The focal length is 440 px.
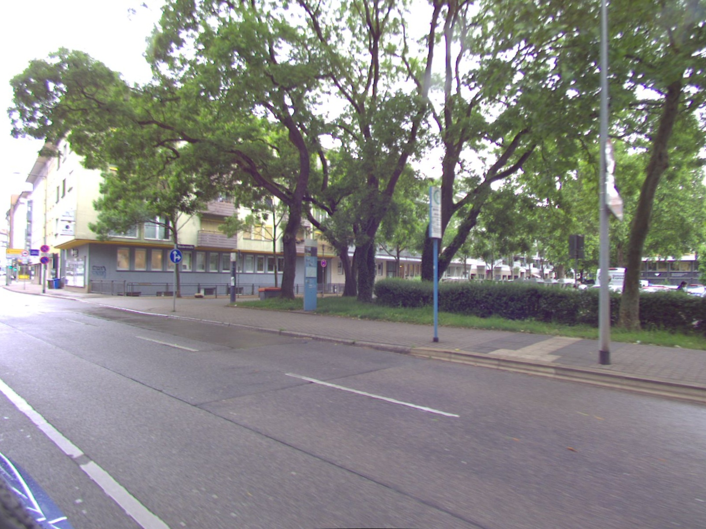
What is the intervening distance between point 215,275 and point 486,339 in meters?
34.9

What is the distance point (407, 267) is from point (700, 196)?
3576 cm

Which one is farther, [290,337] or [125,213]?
[125,213]

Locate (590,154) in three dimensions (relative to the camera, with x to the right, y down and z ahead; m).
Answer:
(5.83, -2.62, 10.57)

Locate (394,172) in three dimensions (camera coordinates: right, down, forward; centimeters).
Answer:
(178, -379, 1846)

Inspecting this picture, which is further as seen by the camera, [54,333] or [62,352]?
[54,333]

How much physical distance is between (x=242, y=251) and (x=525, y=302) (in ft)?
106

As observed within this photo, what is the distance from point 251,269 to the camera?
4417cm

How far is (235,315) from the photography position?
673 inches

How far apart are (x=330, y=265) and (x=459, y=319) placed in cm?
3930

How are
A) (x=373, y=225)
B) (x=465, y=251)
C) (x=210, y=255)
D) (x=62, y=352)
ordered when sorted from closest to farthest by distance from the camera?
(x=62, y=352) → (x=373, y=225) → (x=465, y=251) → (x=210, y=255)

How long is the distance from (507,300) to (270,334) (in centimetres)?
761

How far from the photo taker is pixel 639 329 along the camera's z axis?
33.8 ft

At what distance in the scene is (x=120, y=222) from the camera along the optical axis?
85.5 ft

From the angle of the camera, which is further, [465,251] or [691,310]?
[465,251]

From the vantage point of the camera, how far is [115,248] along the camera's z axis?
34.7 meters

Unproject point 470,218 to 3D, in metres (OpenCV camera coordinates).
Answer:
(6.00, -2.26, 22.15)

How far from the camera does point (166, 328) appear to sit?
1346 centimetres

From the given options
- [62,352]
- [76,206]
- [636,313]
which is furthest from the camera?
[76,206]

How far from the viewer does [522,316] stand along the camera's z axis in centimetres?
1397

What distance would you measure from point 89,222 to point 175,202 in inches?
425

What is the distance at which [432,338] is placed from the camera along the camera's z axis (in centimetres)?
1056

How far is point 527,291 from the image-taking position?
13.9 meters
